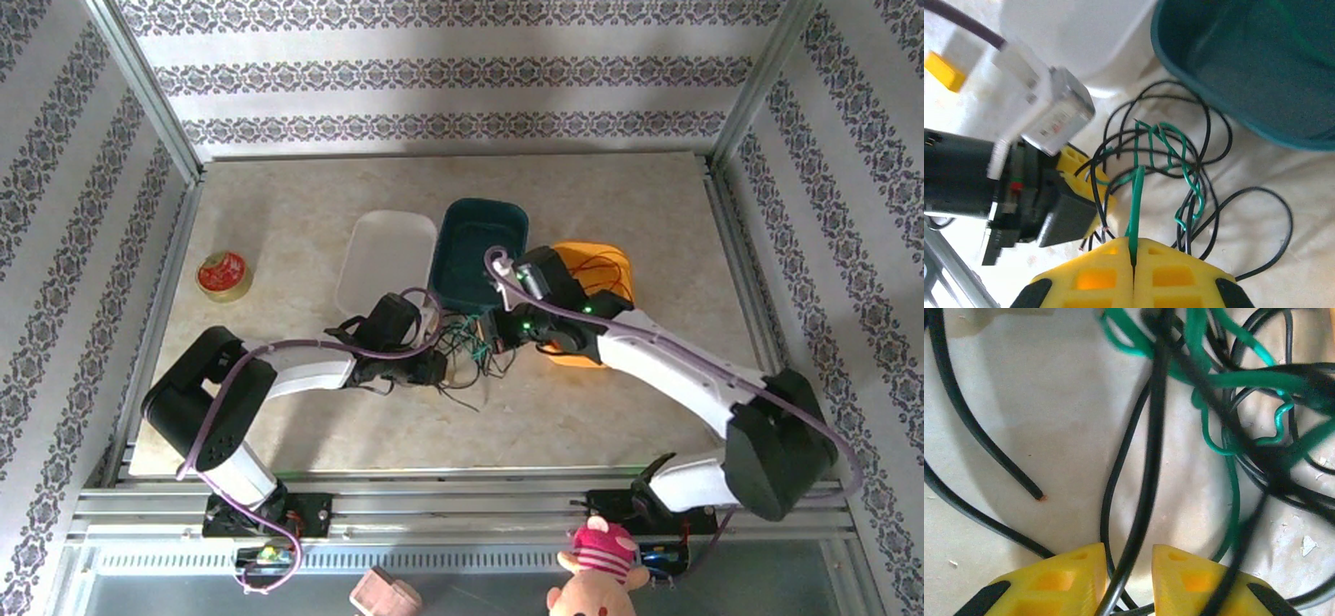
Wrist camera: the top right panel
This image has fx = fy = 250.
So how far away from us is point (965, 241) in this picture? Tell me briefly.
From the lens, point (965, 241) is about 31.3 centimetres away.
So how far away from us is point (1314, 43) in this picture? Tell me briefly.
From the lens, point (1314, 43) is about 19.3 centimetres away.
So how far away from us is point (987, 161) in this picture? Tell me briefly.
From the lens, point (987, 161) is about 15.6 centimetres away.
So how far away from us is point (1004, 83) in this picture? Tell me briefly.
From the lens, point (1004, 83) is about 33.2 centimetres away.
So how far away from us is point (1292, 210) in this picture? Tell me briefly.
From the lens, point (1292, 210) is about 18.4 centimetres away.
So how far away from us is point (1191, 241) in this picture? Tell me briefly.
From the lens, point (1191, 241) is about 20.5 centimetres away.
